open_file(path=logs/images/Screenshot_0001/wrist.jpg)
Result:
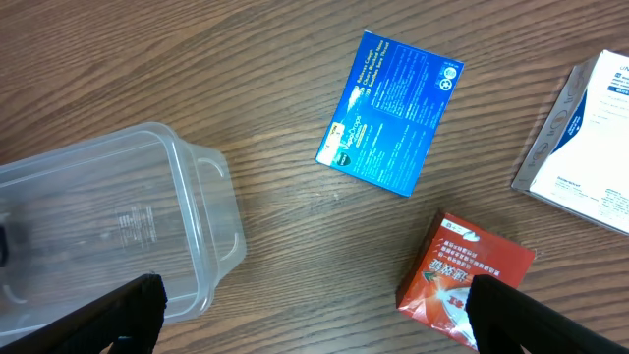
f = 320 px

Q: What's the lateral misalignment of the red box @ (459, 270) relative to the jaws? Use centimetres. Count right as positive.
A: 11.2
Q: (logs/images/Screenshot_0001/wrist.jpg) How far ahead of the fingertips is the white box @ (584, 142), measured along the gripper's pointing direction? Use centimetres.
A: 14.0
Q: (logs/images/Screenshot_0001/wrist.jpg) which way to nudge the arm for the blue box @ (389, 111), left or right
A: right
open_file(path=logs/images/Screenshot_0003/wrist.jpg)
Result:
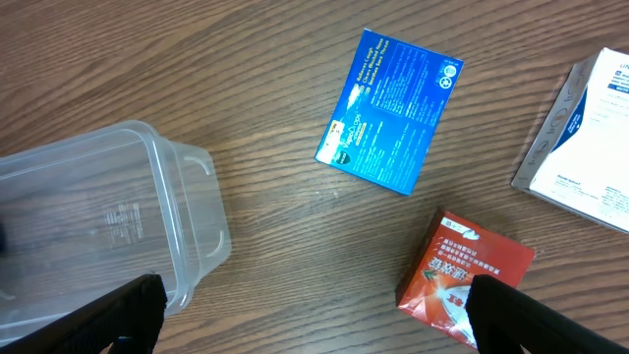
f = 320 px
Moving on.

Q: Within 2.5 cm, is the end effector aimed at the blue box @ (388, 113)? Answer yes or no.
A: no
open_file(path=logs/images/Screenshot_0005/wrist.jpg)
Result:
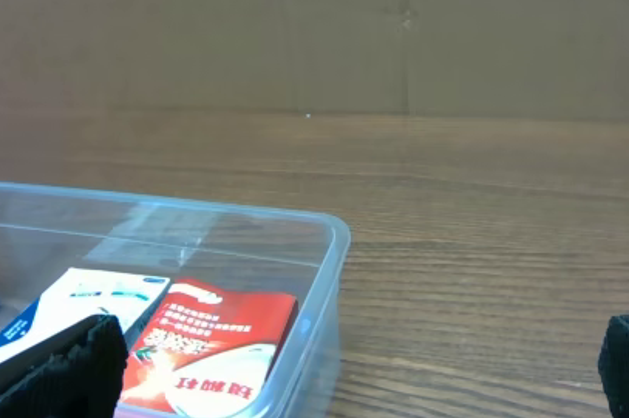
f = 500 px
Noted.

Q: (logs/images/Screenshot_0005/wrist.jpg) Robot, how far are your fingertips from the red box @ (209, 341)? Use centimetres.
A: 18.0
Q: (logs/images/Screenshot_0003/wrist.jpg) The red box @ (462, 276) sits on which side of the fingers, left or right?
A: right
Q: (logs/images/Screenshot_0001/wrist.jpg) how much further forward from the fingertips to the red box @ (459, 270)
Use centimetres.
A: 11.9
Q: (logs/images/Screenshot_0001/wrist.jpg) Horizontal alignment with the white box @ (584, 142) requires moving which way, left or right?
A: right
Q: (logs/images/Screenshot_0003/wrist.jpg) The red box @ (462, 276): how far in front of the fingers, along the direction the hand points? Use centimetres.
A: 11.7
